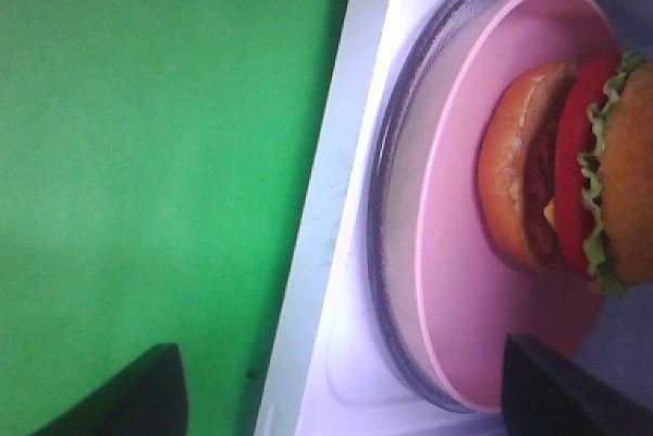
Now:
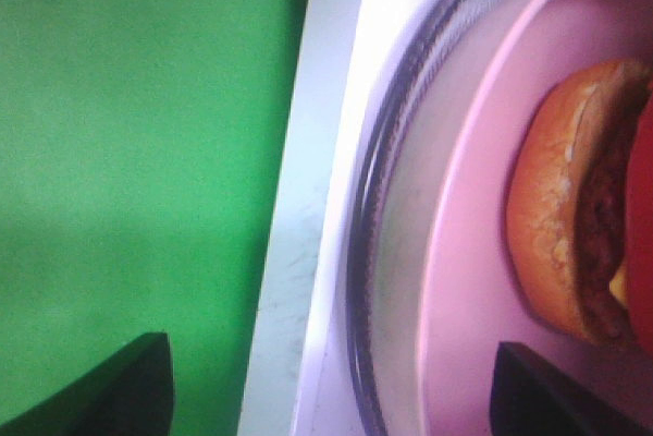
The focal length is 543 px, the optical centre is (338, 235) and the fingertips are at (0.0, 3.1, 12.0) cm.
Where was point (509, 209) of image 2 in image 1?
[480, 161]
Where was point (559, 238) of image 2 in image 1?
[513, 181]
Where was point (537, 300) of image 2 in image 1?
[496, 230]
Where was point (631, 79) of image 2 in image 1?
[569, 74]
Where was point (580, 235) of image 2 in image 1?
[527, 179]
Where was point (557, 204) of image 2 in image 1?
[512, 156]
